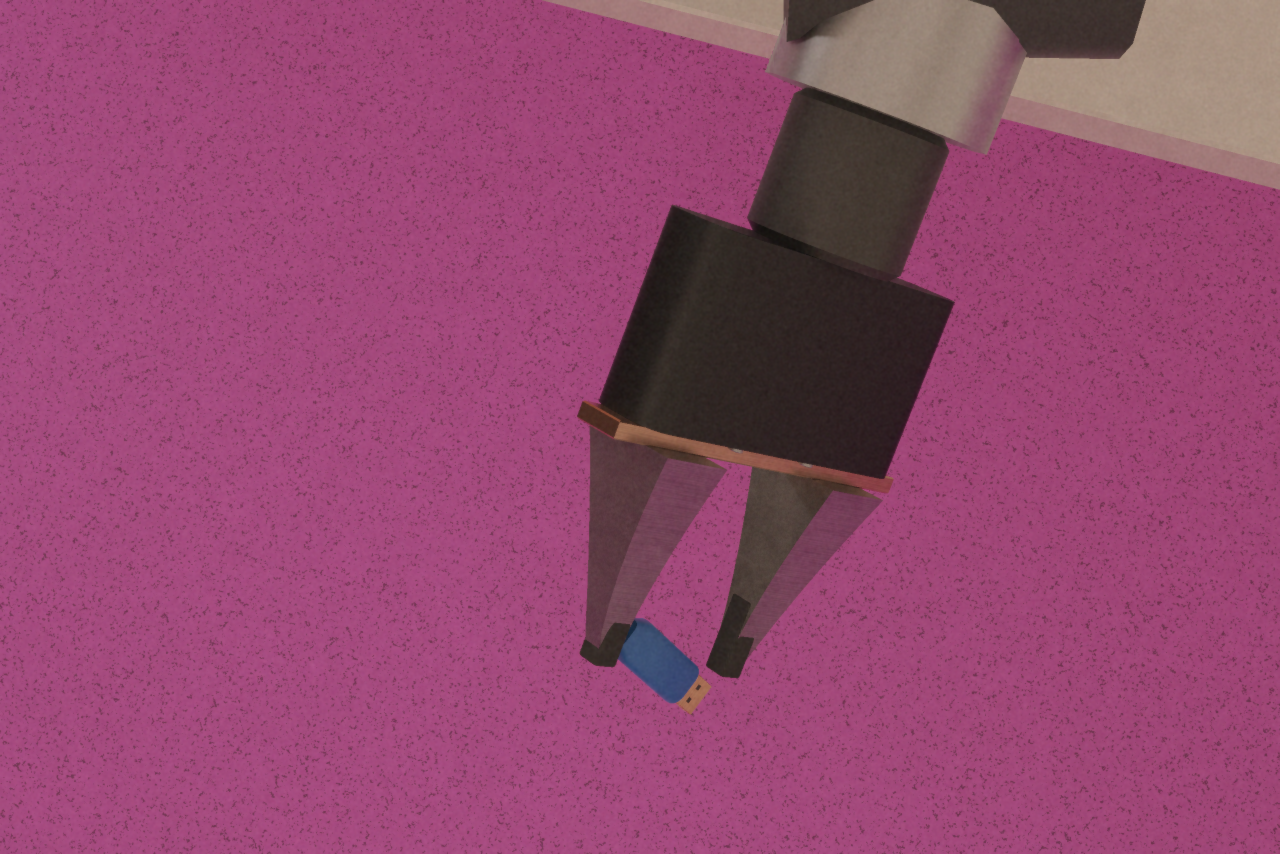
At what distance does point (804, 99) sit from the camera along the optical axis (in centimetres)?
62.0

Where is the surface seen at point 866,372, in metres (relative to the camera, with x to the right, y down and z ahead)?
(0.073, -0.018, 0.651)

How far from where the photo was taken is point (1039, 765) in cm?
162.9

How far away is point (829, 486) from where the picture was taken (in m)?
0.661

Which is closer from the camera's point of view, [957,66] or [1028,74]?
[957,66]

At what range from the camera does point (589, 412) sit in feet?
1.989

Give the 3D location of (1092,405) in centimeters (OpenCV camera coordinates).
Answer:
(38.1, -1.8, 170.1)

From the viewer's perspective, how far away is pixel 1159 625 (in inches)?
65.11

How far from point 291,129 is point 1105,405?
747mm

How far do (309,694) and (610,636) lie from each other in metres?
1.074

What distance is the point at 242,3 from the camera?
5.975ft

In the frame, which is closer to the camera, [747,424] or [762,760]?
[747,424]

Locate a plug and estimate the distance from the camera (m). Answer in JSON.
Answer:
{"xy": [663, 666], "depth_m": 0.654}

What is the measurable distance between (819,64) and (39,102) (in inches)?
53.16

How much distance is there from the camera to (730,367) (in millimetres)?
610

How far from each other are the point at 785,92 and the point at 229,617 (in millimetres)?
661

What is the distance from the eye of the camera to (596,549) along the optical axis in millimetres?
629
